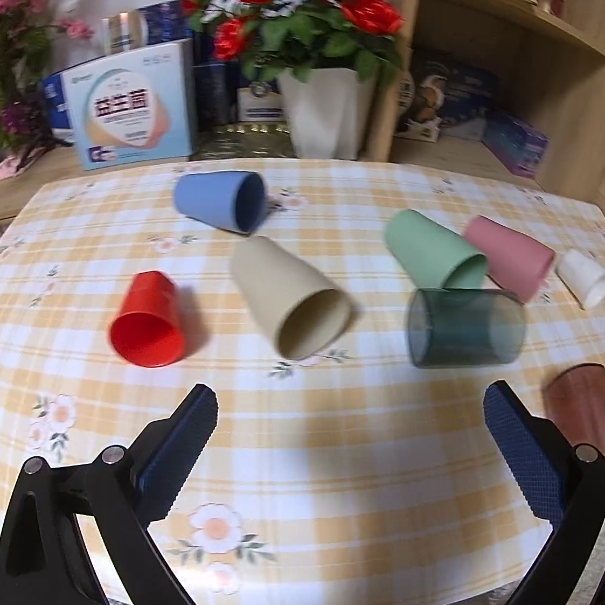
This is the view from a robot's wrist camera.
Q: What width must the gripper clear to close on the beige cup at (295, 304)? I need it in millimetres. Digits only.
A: 61
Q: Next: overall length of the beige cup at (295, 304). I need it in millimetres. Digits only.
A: 120
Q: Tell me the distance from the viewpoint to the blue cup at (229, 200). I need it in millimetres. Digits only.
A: 320
